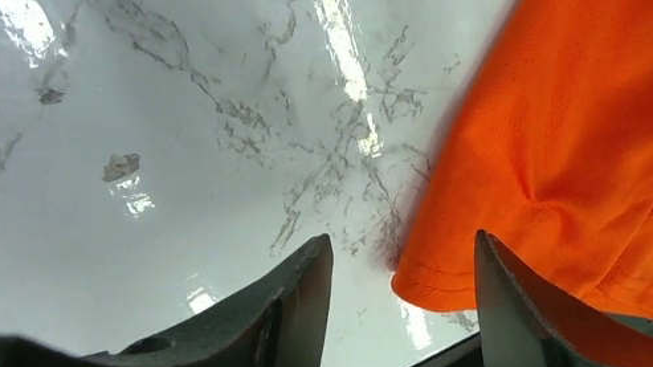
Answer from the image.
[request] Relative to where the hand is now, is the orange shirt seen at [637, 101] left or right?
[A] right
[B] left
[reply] [A]
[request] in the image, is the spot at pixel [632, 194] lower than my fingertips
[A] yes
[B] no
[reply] [B]
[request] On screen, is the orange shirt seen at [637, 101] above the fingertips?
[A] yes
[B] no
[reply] [A]
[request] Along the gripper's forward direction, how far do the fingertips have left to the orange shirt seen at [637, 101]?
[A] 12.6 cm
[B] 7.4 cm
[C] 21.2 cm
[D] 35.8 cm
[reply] [B]
